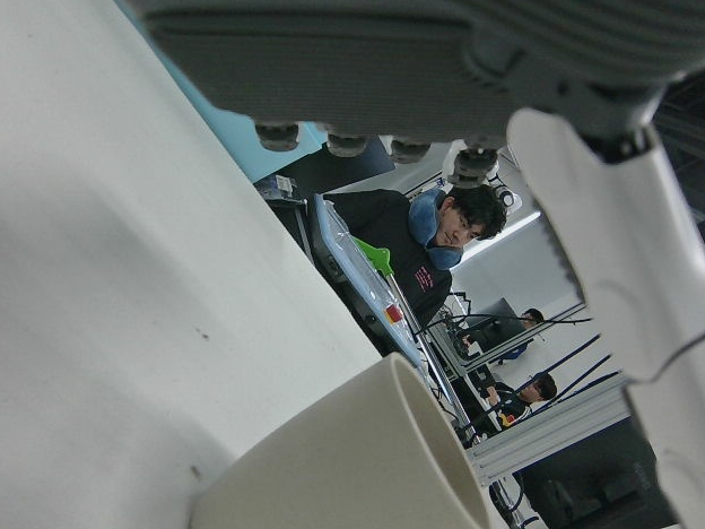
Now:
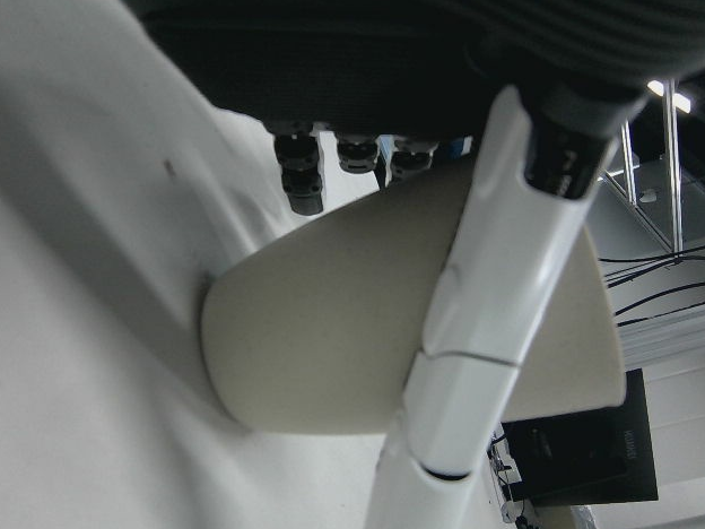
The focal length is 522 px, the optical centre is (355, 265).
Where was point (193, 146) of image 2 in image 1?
[204, 434]
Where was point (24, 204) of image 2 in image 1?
out of view
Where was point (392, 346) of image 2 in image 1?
out of view
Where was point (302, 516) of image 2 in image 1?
out of view
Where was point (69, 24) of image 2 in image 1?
[115, 414]
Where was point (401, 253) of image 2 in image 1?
out of view
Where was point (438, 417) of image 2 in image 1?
out of view
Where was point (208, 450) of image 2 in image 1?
out of view
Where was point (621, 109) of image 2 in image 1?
on the gripper
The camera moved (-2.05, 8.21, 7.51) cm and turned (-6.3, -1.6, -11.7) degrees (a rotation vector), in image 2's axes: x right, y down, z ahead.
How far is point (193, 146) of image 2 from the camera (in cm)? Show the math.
Match in image 1: (204, 434)
Lens distortion: small
Corrected for the turn = (204, 434) rotated by (6.3, 1.6, 11.7) degrees = (199, 341)
Parallax in y = 341 - 146 = 195 px
Pixels from centre = 341 - 265 = 76 px
Depth = (focal length × move down - pixels from centre × move ahead) / parallax = (522 × 8.21 - 76 × 7.51) / 195 = (4285.62 - 570.76) / 195 = 3714.86 / 195 = 19.1 cm
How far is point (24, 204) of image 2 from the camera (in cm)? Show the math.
Match in image 1: out of view, so can't triangulate
Depth ≈ 10.9 cm
